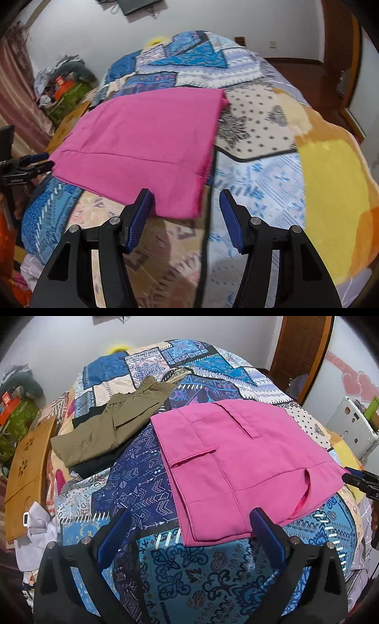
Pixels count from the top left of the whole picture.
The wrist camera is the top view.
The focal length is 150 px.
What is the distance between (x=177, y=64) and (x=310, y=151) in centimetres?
40.9

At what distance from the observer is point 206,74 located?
353 mm

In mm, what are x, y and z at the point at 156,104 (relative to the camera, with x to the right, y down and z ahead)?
(-44, -81, 215)

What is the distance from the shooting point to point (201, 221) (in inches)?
4.91

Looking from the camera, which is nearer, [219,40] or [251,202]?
[251,202]

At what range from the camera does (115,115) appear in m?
0.213

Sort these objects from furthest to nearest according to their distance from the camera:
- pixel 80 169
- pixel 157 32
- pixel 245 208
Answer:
pixel 157 32
pixel 80 169
pixel 245 208

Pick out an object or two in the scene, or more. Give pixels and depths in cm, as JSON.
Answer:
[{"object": "pink pants", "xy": [146, 142], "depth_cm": 16.5}]

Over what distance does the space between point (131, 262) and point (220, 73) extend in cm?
43.8

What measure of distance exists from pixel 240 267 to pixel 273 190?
9.9 centimetres

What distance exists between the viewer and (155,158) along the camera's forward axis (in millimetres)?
148

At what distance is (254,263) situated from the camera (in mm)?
45

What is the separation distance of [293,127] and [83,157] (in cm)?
30.2

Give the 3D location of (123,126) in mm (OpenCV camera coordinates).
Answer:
(-86, -43, 191)

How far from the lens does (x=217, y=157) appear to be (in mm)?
179

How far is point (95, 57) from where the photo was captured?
1.182 meters

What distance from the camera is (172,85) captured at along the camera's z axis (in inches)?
13.54
